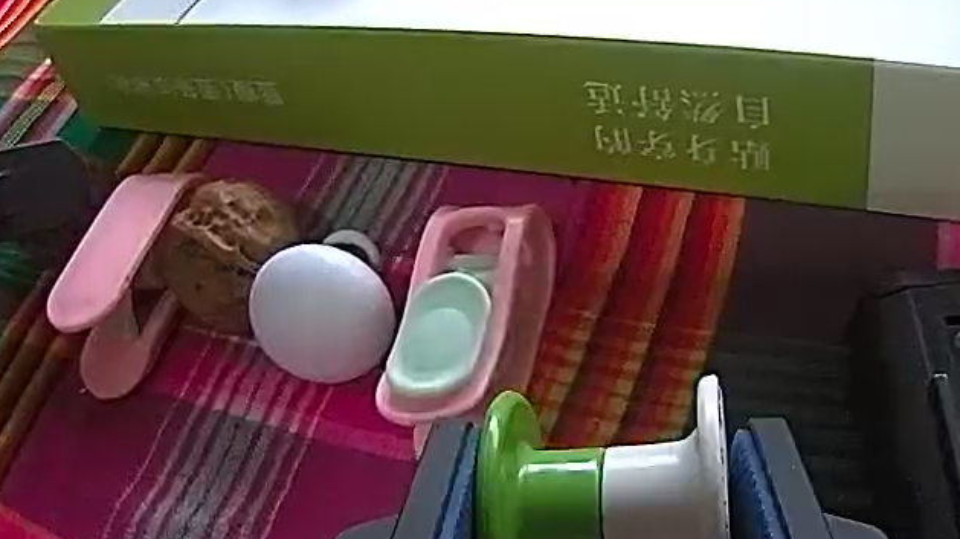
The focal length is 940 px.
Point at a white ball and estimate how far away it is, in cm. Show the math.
Pixel: (321, 315)
Edge pixels: (322, 245), (322, 382)
Apparent size = 382 − 245 = 137 px
Real size ≈ 2.4 cm
Distance from the camera = focal length × real size / apparent size = 940 × 2.4 / 137 = 16.5 cm
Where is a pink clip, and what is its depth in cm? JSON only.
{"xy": [92, 293], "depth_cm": 15.8}
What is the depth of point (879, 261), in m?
0.16
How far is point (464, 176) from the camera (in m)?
0.20
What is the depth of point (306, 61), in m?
0.18
